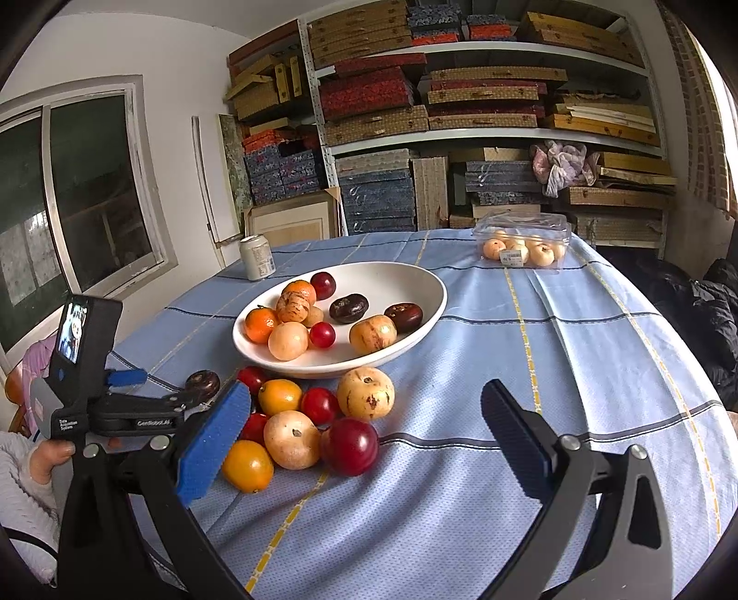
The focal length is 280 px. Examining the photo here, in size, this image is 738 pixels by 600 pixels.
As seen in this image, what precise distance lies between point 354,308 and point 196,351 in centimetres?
24.0

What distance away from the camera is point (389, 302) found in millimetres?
376

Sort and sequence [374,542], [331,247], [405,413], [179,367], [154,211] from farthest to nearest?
[154,211]
[331,247]
[179,367]
[405,413]
[374,542]

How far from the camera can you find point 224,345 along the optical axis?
36.0 cm

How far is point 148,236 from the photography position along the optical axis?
3.827ft

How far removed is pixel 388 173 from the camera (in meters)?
1.337

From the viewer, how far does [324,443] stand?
17.0cm

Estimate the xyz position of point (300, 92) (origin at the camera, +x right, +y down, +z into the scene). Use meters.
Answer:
(-0.371, -1.224, 1.274)

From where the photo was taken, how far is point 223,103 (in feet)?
4.397

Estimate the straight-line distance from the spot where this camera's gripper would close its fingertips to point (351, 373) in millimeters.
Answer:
92

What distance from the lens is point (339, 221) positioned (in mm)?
1430

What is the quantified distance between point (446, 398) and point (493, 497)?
0.325ft

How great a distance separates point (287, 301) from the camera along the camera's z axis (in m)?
0.311

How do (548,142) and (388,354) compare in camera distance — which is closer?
(388,354)

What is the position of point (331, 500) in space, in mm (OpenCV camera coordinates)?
(-22, 128, 153)

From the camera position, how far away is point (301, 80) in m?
1.235

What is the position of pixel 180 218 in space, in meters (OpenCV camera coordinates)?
(-1.008, -0.469, 1.264)

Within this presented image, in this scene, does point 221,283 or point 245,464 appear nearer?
point 245,464

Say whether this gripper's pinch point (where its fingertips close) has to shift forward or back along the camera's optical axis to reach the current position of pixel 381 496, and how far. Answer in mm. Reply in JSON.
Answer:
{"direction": "forward", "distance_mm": 22}

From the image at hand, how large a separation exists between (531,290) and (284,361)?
13.06 inches

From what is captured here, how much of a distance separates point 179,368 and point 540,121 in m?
1.584

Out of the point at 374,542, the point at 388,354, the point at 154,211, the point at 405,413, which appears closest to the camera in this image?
the point at 374,542

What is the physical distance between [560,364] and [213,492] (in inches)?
12.57

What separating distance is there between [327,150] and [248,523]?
61.34 inches

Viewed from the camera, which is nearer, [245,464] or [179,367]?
[245,464]

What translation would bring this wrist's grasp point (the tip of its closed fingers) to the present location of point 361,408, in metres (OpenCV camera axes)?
(-0.003, 0.039, 0.065)

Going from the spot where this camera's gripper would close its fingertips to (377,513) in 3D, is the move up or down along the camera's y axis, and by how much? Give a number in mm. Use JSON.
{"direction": "down", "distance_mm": 94}
